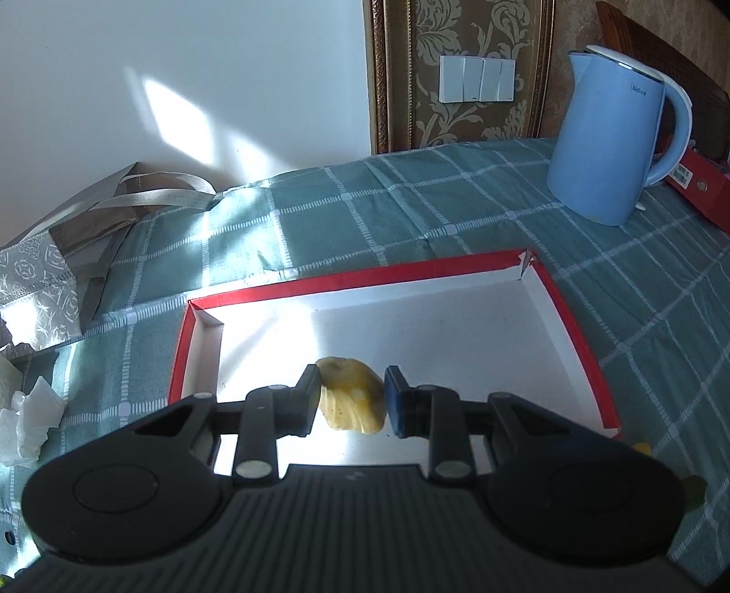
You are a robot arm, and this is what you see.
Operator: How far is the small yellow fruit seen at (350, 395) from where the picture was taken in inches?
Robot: 5.2
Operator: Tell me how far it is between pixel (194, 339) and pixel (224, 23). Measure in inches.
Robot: 19.0
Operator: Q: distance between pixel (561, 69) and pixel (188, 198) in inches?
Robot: 31.4
